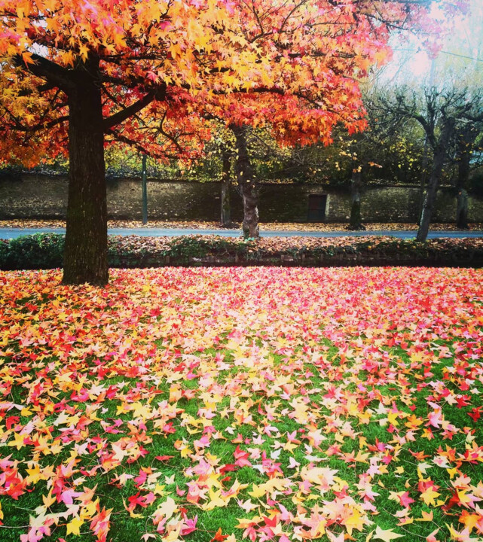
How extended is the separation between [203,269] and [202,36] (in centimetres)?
619

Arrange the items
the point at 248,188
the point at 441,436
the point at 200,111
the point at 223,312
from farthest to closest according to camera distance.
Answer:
the point at 248,188 > the point at 200,111 > the point at 223,312 > the point at 441,436

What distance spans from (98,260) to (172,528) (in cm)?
617

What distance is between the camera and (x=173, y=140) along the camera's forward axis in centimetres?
936

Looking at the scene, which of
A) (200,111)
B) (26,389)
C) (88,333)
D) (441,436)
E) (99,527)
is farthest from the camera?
(200,111)

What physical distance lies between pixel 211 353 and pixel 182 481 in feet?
6.92

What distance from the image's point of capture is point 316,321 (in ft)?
18.9

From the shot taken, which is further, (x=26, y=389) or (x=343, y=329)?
(x=343, y=329)

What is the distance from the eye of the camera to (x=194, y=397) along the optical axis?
3.65 meters

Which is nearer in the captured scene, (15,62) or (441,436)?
(441,436)

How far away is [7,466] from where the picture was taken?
262 centimetres

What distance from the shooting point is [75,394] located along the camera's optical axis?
3.66 metres

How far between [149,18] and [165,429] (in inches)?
176

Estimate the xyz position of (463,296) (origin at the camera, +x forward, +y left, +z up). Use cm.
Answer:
(706, -425, -50)

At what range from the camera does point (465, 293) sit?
23.9 ft

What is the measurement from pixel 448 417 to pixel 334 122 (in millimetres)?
6420

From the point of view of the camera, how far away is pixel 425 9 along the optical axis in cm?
760

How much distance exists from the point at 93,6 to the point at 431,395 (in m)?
5.11

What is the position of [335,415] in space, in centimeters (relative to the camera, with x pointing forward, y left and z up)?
(333, -85, -132)

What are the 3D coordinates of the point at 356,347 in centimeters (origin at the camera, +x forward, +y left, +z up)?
(480, -149, -100)

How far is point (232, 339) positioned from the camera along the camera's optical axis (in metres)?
5.00

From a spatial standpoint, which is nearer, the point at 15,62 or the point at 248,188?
the point at 15,62

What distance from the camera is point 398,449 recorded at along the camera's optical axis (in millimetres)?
2881
